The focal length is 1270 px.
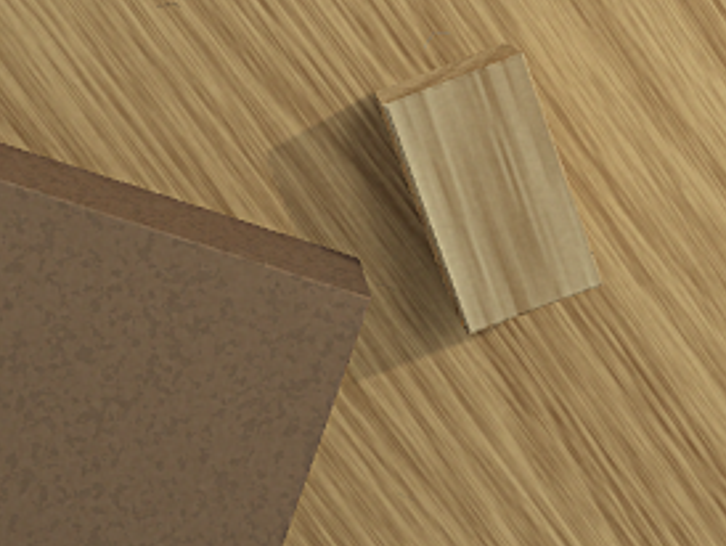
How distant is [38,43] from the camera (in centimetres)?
40.3

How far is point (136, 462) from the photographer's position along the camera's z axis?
0.40 meters

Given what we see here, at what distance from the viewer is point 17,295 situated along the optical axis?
14.85 inches

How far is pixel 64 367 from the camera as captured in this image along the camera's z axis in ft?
1.26

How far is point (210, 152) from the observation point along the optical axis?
16.46 inches

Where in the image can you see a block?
(488, 186)

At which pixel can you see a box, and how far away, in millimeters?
[80,478], 395 millimeters

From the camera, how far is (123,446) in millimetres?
393
